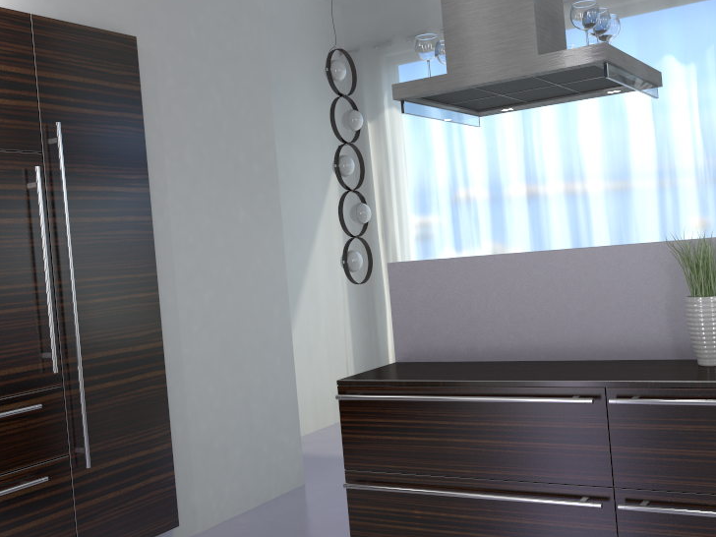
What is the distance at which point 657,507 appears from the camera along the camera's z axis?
281 centimetres

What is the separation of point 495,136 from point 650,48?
1324mm

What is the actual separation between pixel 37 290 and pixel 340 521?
189cm

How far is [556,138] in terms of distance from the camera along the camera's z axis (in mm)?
6449

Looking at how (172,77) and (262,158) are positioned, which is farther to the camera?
(262,158)

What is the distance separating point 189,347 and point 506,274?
1791mm

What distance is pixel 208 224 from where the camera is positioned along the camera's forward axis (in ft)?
15.4

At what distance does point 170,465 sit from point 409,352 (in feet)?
4.42

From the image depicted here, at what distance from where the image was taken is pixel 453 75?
3.74m

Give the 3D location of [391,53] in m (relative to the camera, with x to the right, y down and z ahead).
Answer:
(0.28, -1.78, 7.20)

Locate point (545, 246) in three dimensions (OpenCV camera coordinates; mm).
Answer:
(1431, -169, 6607)

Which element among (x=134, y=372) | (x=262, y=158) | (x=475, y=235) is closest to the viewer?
(x=134, y=372)

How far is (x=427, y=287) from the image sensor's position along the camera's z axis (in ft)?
12.5

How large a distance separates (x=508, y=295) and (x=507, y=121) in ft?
11.1

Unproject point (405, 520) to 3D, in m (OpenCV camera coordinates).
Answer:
(0.19, 0.98, 3.39)

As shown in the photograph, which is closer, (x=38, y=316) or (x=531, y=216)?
(x=38, y=316)

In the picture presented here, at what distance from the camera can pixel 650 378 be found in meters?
2.90

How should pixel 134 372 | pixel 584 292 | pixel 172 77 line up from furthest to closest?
1. pixel 172 77
2. pixel 134 372
3. pixel 584 292

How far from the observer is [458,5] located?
3710 mm

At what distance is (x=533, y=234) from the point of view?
6.60m

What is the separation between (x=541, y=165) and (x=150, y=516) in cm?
391

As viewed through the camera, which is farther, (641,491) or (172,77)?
(172,77)

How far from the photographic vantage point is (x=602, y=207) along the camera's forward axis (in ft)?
20.6
